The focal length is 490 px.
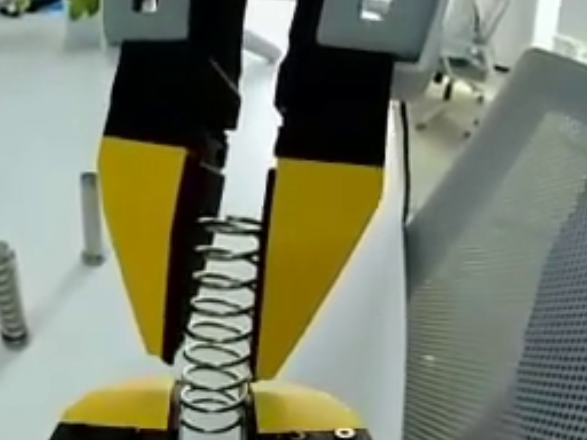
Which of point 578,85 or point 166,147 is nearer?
point 166,147

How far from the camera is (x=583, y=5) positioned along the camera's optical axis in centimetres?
352.4

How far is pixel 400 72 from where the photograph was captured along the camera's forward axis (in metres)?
0.09

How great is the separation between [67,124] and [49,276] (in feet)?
0.84

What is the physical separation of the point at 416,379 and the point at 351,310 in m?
0.06

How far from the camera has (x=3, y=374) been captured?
0.19 m

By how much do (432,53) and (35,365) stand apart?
21.3 cm

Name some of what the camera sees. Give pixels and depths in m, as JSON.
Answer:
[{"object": "spring", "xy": [218, 287], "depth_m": 0.104}]

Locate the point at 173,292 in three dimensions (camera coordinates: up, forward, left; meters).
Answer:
(-0.015, 0.098, 0.025)

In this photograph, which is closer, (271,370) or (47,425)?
(271,370)

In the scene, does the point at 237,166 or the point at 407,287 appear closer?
the point at 407,287

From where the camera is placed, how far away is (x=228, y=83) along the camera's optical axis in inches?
4.28

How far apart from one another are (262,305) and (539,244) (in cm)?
20.4

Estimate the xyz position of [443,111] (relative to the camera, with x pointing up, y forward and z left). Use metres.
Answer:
(0.797, 3.527, -1.165)

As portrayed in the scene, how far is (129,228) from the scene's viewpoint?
0.10m

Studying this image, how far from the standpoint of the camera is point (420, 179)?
2431 mm

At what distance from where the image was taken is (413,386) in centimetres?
24.7

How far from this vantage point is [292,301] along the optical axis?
9.4cm
